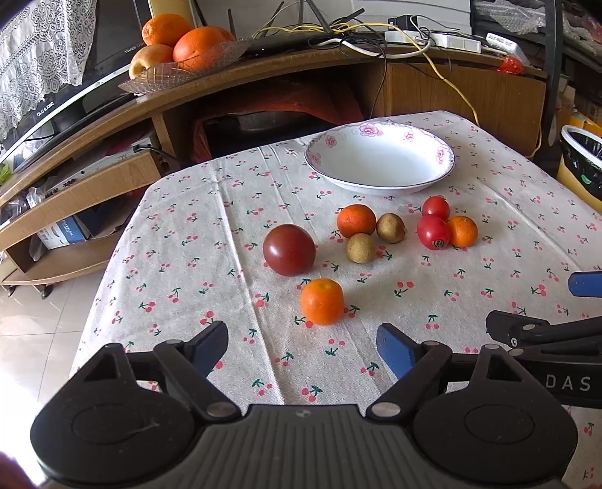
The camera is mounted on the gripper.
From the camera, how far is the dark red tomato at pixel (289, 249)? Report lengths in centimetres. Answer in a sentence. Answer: From where the picture was taken, the dark red tomato at pixel (289, 249) is about 20.7 centimetres away.
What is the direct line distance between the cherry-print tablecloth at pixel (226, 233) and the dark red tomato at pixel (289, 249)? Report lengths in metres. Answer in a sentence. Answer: The cherry-print tablecloth at pixel (226, 233) and the dark red tomato at pixel (289, 249) are 0.101 metres apart.
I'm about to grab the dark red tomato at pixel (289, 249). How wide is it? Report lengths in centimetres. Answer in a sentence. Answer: The dark red tomato at pixel (289, 249) has a width of 4.0 centimetres.
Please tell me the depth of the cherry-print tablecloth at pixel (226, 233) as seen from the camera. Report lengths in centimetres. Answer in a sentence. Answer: The camera is separated from the cherry-print tablecloth at pixel (226, 233) by 27.9 centimetres.
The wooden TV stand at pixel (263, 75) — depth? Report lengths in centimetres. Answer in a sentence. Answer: Seen from the camera, the wooden TV stand at pixel (263, 75) lies at a depth of 37.2 centimetres.
